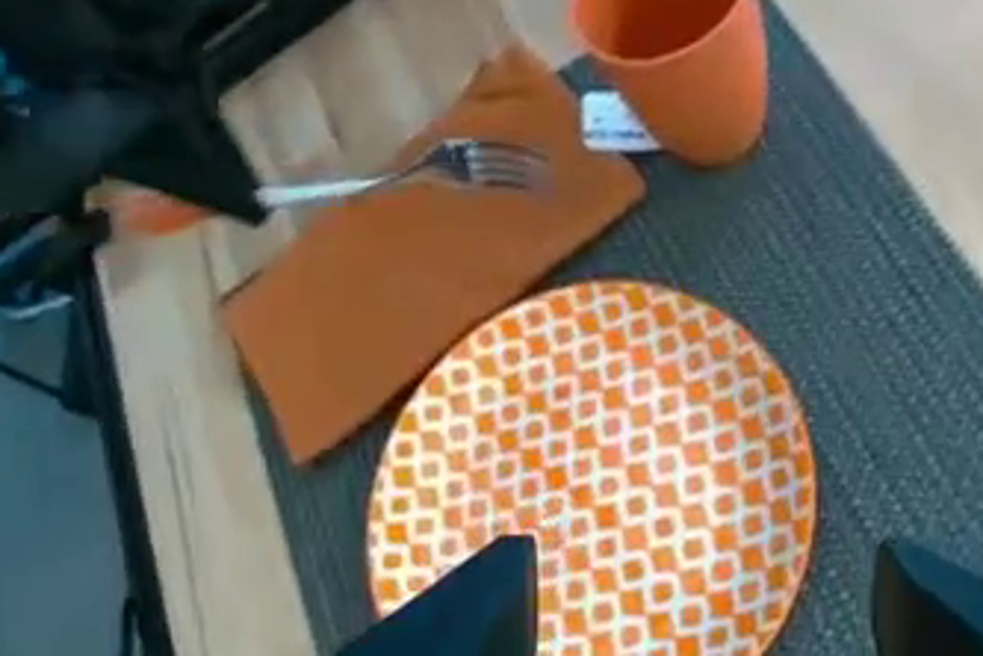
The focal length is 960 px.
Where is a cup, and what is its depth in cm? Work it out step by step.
Pixel: (668, 19)
Opposite edges: (591, 53), (760, 26)
Apparent size = √((760 - 591)² + (53 - 26)²) = 171 px
True size ≈ 7.4 cm
Depth = focal length × true size / apparent size = 960 × 7.4 / 171 = 41.5 cm
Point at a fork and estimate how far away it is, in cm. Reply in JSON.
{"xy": [464, 164], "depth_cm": 52.3}
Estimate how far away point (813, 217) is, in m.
0.453
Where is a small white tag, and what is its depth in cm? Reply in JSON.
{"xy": [603, 134], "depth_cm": 49.7}
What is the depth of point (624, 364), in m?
0.449
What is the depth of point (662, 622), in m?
0.403
